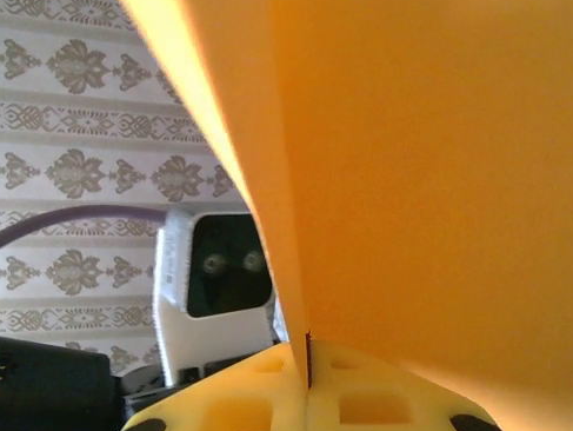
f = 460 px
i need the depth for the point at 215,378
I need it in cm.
About 7.7 cm.
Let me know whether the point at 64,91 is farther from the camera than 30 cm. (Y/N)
Y
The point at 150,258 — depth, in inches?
I'd say 26.8 in.
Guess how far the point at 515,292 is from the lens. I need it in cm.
Approximately 14.9 cm.
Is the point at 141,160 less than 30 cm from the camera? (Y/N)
N
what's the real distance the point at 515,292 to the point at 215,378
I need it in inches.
Just about 4.5 in.
